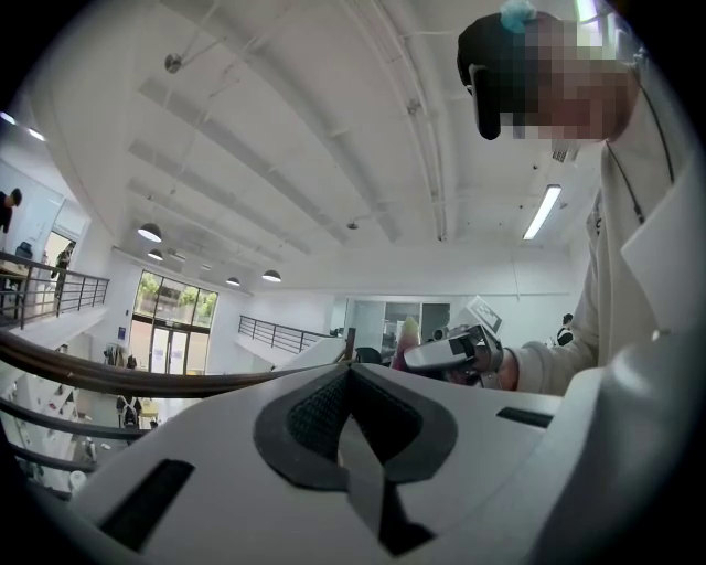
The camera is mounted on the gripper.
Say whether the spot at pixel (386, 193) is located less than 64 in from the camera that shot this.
no

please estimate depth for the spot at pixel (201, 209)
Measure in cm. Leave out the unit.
333.9

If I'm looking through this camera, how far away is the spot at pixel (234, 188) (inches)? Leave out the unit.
114.3

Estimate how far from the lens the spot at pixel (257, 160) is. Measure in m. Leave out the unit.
2.322

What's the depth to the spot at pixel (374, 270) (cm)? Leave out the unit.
418.4

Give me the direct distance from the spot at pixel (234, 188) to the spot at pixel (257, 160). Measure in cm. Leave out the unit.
106.2

